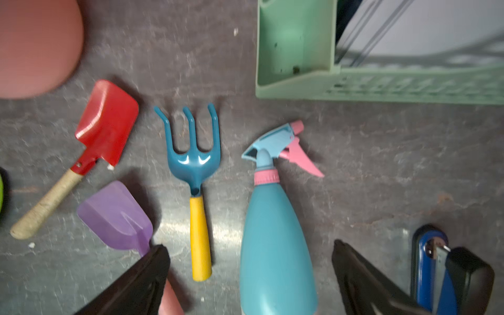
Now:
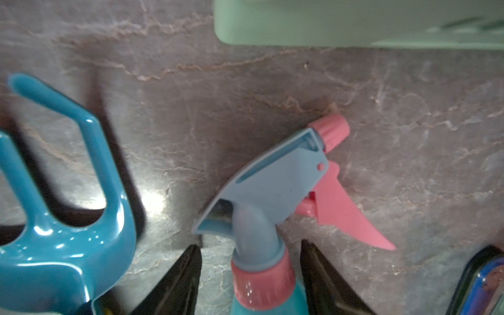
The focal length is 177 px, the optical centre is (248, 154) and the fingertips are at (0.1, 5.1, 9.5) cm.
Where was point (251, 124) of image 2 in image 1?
[265, 124]
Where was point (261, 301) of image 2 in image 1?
[262, 183]
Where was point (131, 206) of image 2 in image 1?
[220, 149]
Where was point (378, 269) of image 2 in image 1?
[337, 217]
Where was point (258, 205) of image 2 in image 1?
[265, 149]
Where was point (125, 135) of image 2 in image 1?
[223, 124]
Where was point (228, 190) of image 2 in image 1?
[255, 143]
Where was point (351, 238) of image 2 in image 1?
[315, 189]
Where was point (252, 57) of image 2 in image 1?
[267, 102]
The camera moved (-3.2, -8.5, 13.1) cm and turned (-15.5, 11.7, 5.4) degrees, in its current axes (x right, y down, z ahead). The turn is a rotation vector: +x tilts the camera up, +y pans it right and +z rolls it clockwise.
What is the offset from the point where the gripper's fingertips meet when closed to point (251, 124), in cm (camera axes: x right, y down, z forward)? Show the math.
Same point in image 1: (265, 124)
Lens distortion: small, but non-square pixels can throw off triangulation
Depth ≈ 8.8 cm
Right of the camera = (x − centre x) × depth ÷ focal length = (251 − 248) × 8.8 ÷ 177 = 0.1 cm
Down from the camera = (y − centre y) × depth ÷ focal length = (124 − 154) × 8.8 ÷ 177 = -1.5 cm
Offset = (right, down, depth) − fingertips = (0.1, -1.5, 8.8) − (0.1, 5.1, 9.5) = (0.0, -6.6, -0.7) cm
Between the fingers? no
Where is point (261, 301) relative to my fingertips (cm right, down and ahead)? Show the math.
Same point in image 1: (262, 183)
Lens distortion: small
Corrected for the turn = (262, 183) rotated by (15.5, -11.7, -5.4) degrees = (226, 135)
Parallax in y = 135 − 301 = -166 px
Pixels from centre = 135 − 154 = -19 px
Depth = (focal length × move down − pixels from centre × move ahead) ÷ parallax = (177 × (-8.5) − (-19) × 13.1) ÷ (-166) = (-1504.5 − (-248.9)) ÷ (-166) = -1255.6 ÷ (-166) = 7.6 cm
Right of the camera ≈ 0.6 cm
Down from the camera ≈ 6.0 cm
Offset = (right, down, depth) − fingertips = (0.6, 6.0, 7.6) − (0.1, 5.1, 9.5) = (0.5, 0.9, -1.9) cm
Between the fingers? yes
